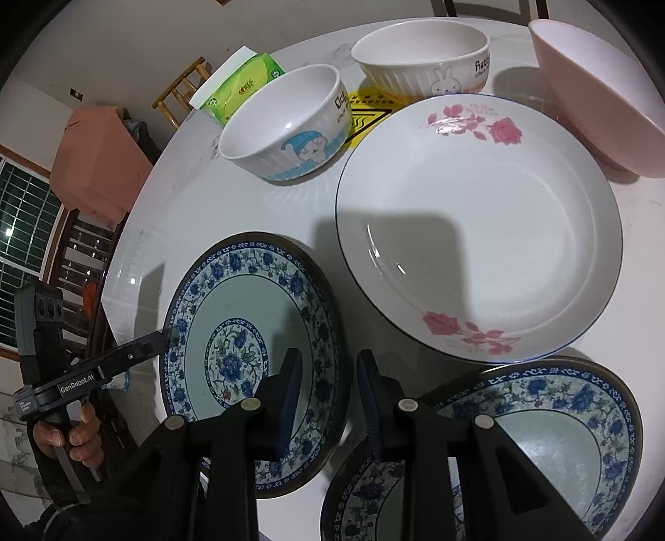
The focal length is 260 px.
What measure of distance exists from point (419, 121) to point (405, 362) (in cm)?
15.9

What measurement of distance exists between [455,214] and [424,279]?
0.047 m

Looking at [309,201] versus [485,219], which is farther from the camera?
[309,201]

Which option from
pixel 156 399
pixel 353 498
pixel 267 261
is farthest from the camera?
pixel 156 399

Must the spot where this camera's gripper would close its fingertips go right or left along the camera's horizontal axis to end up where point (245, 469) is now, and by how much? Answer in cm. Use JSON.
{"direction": "left", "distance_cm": 2.2}

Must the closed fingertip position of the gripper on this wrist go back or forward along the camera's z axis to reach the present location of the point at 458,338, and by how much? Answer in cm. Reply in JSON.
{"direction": "back", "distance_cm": 2.6}

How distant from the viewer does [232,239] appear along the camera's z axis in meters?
0.191

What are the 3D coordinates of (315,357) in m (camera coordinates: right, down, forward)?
(-0.007, 0.040, 0.146)

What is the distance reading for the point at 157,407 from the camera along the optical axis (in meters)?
0.232

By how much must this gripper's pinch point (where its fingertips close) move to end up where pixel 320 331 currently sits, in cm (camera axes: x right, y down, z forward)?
(-0.6, -1.2, 1.6)

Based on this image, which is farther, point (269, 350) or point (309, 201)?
point (309, 201)

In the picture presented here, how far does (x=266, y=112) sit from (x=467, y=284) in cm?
22.6

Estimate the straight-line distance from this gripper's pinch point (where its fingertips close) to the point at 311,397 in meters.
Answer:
0.032

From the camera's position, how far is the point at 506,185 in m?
0.124

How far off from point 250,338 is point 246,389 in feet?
0.125

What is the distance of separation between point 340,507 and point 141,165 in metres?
2.381

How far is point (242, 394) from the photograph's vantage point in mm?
169

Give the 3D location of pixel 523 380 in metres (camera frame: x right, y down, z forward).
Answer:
(0.088, 0.042, 0.085)

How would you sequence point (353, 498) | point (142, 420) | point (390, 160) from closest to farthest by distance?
point (353, 498), point (390, 160), point (142, 420)

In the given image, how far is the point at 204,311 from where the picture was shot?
0.208 m

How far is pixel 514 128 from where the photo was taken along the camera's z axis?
0.113 meters

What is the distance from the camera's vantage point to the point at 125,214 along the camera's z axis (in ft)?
5.256

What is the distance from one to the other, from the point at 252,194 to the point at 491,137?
0.705ft

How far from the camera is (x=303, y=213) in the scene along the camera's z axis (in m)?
0.193

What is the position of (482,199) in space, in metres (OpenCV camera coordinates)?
(0.096, -0.055, 0.131)

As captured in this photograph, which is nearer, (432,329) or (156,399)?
(432,329)

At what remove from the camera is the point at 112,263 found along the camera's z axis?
47.6cm
